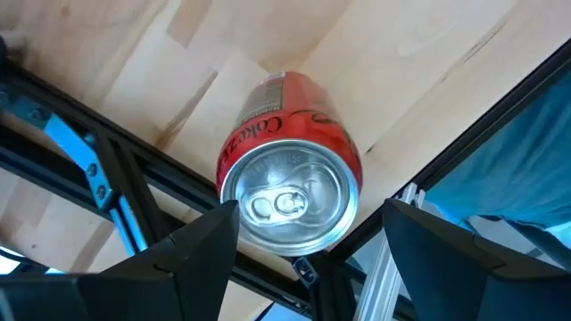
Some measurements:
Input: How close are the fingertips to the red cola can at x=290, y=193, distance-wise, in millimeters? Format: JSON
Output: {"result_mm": 12}
